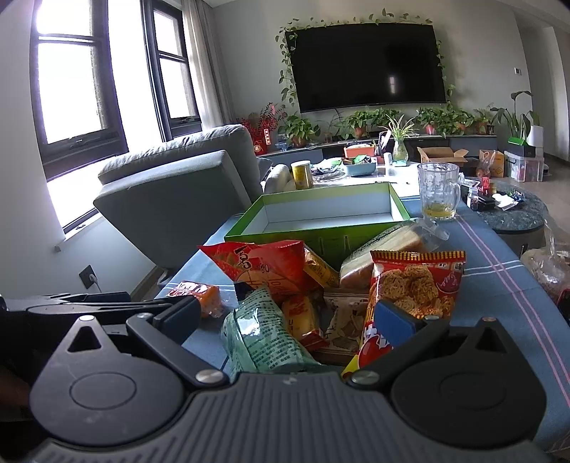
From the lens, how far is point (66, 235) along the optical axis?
0.900 m

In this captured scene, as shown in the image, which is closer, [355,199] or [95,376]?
[95,376]

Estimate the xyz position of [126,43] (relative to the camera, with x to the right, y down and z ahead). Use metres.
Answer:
(-1.211, -1.445, 1.303)

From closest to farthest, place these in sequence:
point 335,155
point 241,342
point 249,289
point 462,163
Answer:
point 241,342, point 249,289, point 462,163, point 335,155

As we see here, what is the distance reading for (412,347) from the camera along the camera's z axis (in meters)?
0.068

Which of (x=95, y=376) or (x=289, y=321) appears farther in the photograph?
(x=289, y=321)

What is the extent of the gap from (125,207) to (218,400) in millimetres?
929

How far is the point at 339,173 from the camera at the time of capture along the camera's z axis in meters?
1.281

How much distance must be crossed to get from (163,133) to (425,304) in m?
2.186

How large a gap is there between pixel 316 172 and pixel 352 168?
18.7 centimetres

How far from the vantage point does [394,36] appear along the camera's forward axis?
1996 millimetres

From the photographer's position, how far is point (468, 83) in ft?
6.805

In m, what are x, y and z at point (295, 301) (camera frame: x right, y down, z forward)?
(0.008, 0.075, 0.302)

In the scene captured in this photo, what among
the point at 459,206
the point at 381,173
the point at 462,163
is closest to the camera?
the point at 459,206

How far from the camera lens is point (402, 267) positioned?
22.4 cm

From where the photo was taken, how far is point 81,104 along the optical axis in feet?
3.328

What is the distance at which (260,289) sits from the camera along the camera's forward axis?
280 mm

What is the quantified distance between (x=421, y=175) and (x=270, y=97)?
2.496 m

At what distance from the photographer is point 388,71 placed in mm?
2199

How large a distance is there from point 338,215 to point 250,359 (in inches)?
16.46

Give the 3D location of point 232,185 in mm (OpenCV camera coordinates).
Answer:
(-158, -146, 739)

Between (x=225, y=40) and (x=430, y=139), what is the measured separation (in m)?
2.424

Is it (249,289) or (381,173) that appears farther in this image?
(381,173)
